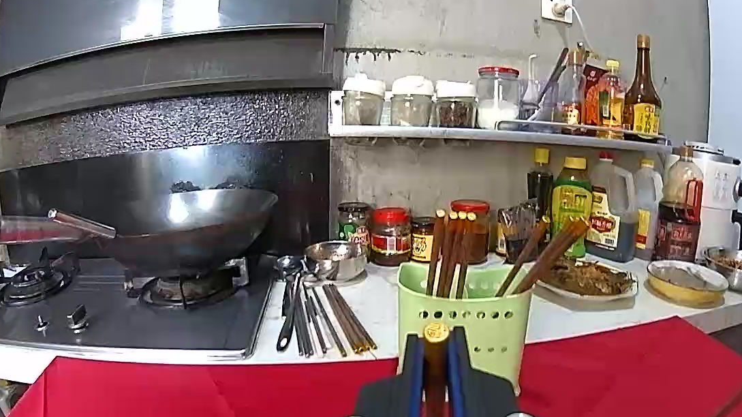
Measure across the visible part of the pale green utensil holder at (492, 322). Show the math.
True span ≈ 13.3 cm
Opposite edges: (399, 315), (525, 331)
Apparent span = √((525 - 399)² + (331 - 315)²) = 127 px
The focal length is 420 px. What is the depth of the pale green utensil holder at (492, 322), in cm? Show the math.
Depth = focal length · true span / apparent span = 420 · 13.3 / 127 = 44.0 cm
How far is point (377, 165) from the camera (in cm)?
89.4
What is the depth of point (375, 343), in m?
0.57
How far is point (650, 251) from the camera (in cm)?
95.0
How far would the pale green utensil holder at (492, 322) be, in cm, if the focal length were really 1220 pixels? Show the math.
Depth = focal length · true span / apparent span = 1220 · 13.3 / 127 = 127.8 cm
